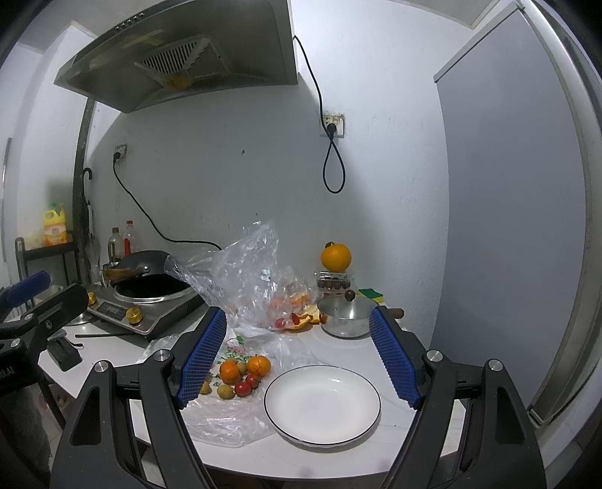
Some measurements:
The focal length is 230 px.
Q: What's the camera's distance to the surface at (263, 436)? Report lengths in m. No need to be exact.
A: 0.24 m.
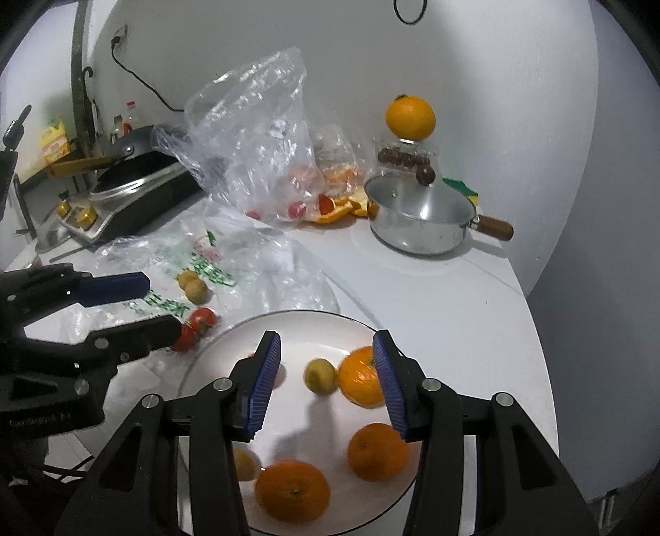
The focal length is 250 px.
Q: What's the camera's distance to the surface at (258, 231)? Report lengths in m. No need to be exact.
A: 0.30 m.
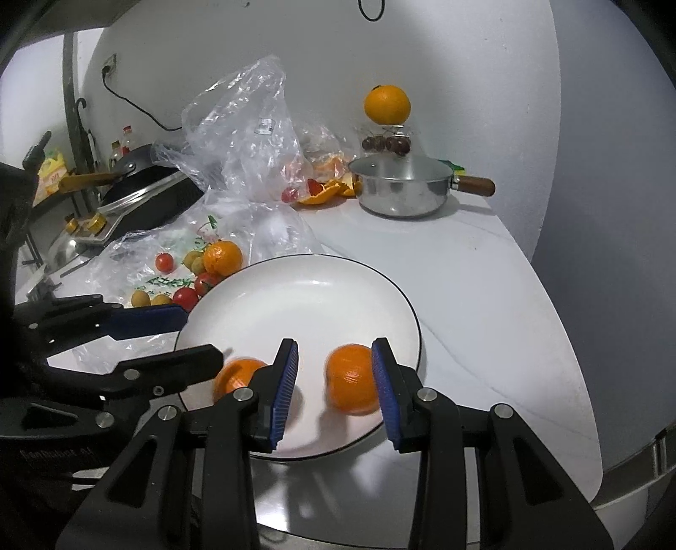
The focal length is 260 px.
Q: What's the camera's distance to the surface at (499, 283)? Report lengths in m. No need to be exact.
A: 0.24 m.
